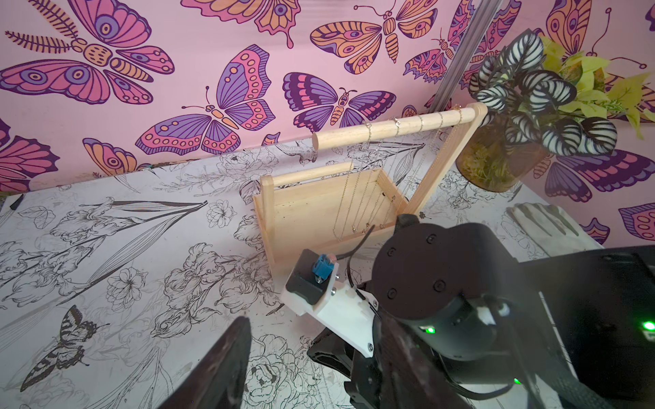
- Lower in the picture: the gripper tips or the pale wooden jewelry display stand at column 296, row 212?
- The gripper tips
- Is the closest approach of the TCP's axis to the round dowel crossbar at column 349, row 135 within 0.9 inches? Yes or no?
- No
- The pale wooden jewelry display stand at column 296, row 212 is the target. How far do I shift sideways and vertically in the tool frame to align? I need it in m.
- Left 0.041 meters, down 0.146 meters
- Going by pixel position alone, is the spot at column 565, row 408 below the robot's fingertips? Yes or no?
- Yes
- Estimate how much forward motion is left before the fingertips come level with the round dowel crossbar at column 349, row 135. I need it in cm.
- 18.6 centimeters
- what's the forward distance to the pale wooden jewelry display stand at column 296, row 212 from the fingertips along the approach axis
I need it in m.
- 0.350 meters
